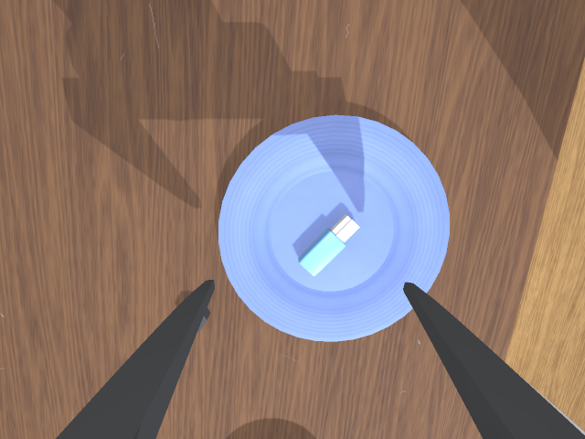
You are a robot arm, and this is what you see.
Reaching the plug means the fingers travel 0.6 in to the right, 0.2 in up and 1.3 in forward.
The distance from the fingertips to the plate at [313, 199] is 2.4 in.
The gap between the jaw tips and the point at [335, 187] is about 2.8 in.
